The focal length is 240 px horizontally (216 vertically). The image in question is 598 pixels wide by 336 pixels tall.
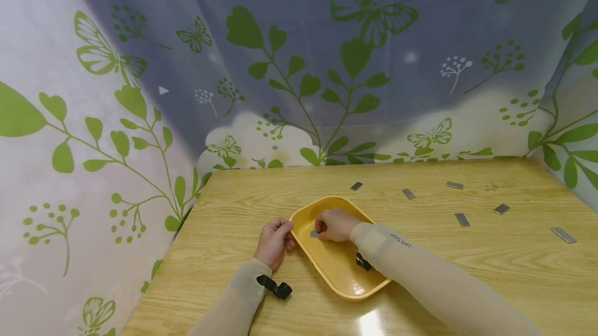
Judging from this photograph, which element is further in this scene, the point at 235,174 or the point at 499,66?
the point at 235,174

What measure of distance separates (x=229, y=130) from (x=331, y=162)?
339 millimetres

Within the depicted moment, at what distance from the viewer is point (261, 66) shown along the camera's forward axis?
532 millimetres

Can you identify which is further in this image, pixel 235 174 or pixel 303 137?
pixel 235 174

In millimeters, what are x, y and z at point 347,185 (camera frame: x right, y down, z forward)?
(142, 56, 693)

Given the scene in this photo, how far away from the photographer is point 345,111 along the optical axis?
58.1 cm

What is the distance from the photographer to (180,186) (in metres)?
0.665

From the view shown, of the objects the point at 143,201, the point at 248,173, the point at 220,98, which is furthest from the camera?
the point at 248,173

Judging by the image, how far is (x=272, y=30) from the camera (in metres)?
0.468

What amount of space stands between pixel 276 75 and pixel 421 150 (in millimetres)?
453

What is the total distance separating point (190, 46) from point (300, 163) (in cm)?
45.8

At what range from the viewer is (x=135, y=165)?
1.695 ft

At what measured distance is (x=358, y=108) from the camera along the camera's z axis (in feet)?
1.872

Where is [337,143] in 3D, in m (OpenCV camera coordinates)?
(0.112, -0.080, 0.693)

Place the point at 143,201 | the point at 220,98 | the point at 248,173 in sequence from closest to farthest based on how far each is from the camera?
the point at 143,201 → the point at 220,98 → the point at 248,173

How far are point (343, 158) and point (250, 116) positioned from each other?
31.7 cm

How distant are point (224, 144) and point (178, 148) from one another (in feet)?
0.446

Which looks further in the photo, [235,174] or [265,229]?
[235,174]

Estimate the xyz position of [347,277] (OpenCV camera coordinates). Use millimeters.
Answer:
(99, 247, 478)

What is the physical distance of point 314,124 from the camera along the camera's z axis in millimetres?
637

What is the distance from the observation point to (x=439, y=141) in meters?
0.627

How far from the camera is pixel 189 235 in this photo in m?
0.630

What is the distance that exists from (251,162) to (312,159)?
20.8cm
